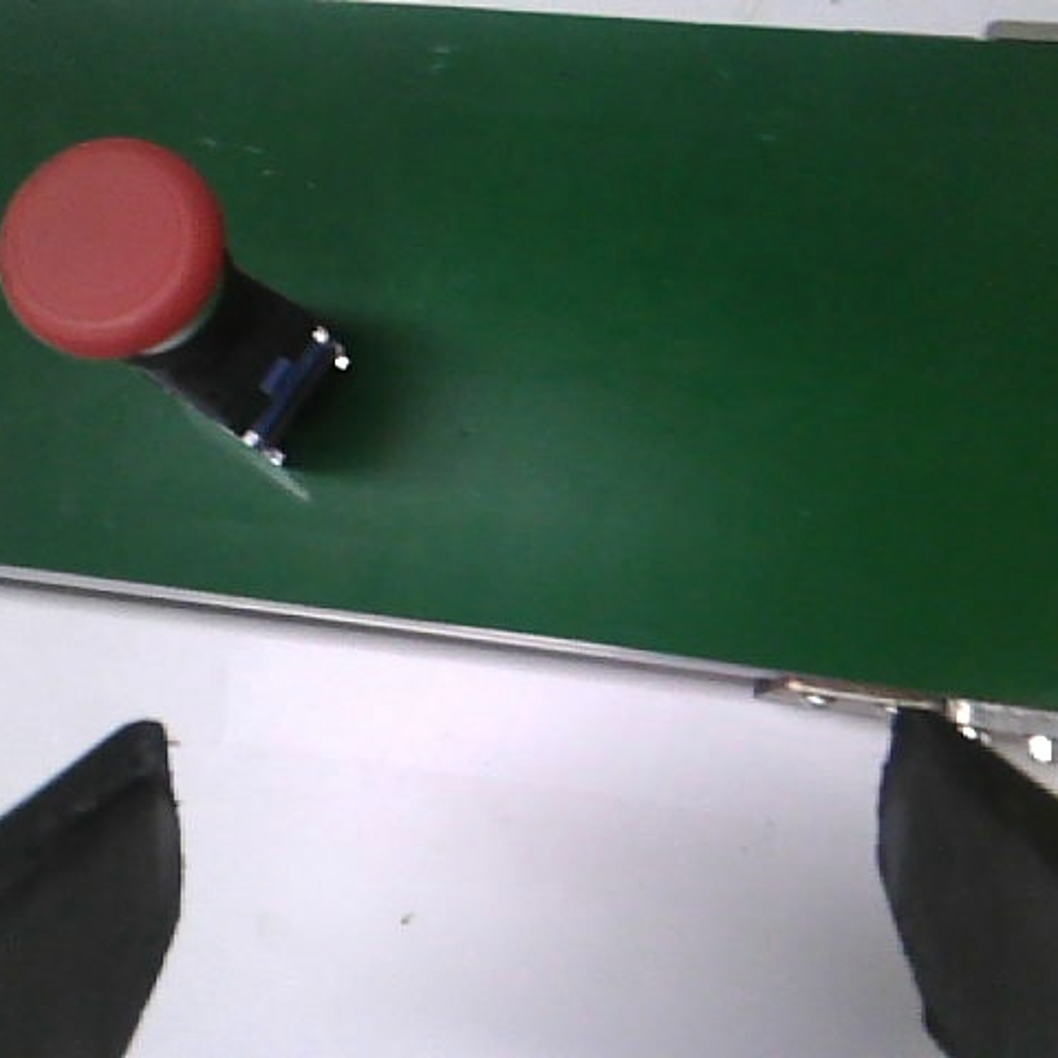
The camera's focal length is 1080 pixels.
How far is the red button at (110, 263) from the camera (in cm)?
17.5
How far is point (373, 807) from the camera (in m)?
0.30
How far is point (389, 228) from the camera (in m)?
0.26
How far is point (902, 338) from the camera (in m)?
0.24
